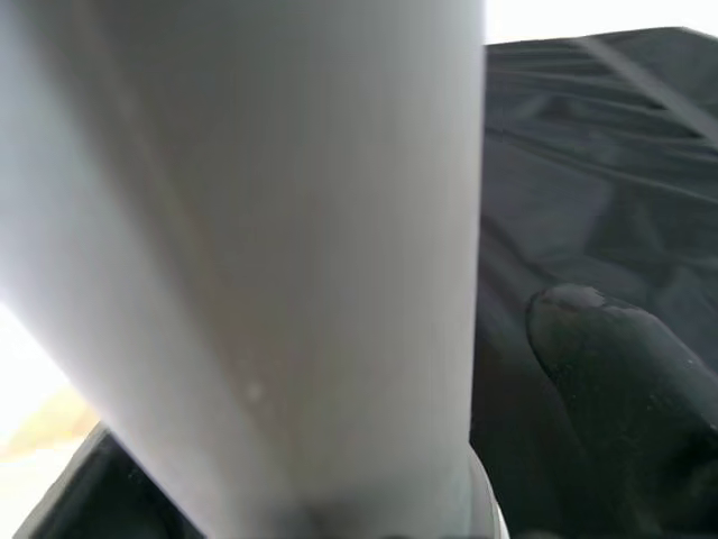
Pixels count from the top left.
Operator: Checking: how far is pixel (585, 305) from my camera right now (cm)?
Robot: about 9.2 cm
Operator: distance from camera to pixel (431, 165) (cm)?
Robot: about 5.9 cm
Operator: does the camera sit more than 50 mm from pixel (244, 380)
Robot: yep
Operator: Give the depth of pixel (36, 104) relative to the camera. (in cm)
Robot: about 4.6 cm
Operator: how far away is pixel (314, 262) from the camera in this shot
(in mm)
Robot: about 57 mm
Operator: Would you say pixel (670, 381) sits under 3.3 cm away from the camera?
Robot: nope
